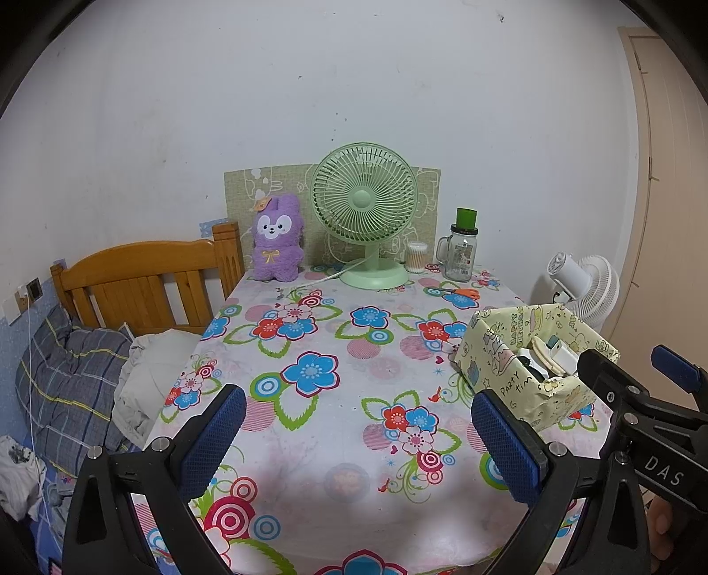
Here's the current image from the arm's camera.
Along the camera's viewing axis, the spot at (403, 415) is 31.5 cm out.
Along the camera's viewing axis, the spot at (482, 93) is 54.1 cm out.
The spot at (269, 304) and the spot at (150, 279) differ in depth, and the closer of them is the spot at (269, 304).
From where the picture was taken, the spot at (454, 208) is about 72.2 cm away.
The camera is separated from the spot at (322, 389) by 35.3 cm.
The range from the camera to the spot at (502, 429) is 8.0 cm.
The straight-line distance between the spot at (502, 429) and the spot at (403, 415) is 25.1 cm.
